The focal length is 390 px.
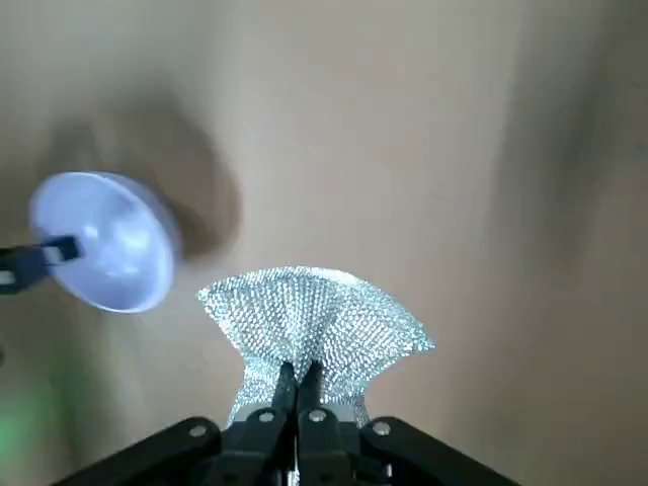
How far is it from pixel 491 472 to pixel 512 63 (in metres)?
0.306

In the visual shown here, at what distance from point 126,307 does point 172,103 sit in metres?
0.207

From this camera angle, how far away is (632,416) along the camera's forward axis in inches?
15.51

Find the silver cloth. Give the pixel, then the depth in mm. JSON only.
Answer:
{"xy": [313, 314], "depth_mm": 145}

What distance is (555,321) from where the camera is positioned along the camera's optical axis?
371 mm

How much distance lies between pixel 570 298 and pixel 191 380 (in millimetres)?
425

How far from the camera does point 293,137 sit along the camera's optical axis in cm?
35.0

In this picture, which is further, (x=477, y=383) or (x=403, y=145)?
(x=477, y=383)

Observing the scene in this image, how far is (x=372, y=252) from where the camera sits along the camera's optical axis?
14.85 inches

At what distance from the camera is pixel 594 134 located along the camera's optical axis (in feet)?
1.010

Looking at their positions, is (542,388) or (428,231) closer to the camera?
(428,231)

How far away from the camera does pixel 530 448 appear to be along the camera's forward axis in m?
0.431

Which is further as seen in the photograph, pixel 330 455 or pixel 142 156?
pixel 142 156

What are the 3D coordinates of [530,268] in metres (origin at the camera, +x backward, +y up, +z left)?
(-0.357, -0.022, -0.187)

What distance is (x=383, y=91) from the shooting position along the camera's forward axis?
0.323 meters

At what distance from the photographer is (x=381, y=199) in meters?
0.357

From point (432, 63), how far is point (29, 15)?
35.9cm

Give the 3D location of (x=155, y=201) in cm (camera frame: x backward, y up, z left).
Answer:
(-37.5, 4.1, 16.3)
